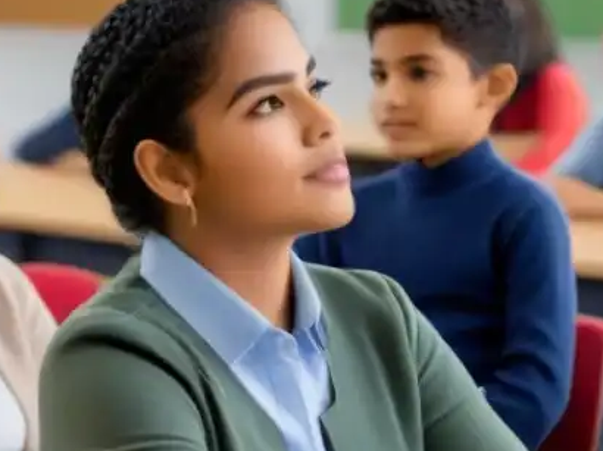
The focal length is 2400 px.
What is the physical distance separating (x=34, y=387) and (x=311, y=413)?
38.4 inches

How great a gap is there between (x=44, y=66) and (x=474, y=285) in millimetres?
5106

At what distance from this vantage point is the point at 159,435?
1.85 metres

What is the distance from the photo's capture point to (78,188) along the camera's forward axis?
5865mm

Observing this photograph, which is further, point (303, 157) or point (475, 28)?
point (475, 28)

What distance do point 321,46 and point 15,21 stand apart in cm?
135

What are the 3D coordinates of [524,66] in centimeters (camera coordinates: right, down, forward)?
(56, -40, 600)

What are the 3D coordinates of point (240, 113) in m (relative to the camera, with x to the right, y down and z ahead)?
(-0.05, -0.09, 1.97)

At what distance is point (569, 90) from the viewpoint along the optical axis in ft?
19.8

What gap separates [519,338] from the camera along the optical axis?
3351mm

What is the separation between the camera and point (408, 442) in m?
2.04

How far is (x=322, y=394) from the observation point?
2.00 m

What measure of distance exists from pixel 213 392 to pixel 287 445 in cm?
9

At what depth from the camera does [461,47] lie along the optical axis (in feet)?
11.7

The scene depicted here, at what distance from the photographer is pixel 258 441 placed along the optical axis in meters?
1.94

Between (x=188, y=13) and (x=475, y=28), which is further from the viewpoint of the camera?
(x=475, y=28)

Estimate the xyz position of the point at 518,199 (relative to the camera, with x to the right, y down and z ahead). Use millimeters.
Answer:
(314, -38, 3470)

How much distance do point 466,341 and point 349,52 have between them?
160 inches

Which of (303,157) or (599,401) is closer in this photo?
(303,157)

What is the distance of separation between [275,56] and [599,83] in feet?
16.1

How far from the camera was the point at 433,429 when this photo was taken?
2.05 meters
